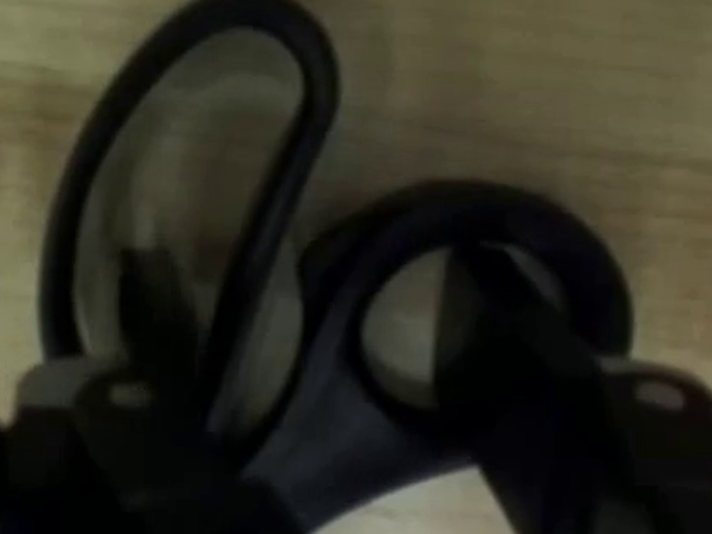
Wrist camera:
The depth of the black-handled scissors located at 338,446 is 0.177m.
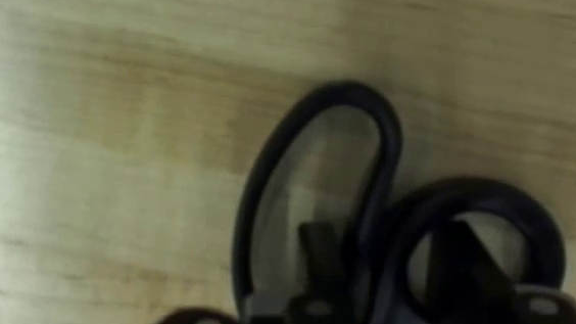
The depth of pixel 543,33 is 0.165m.
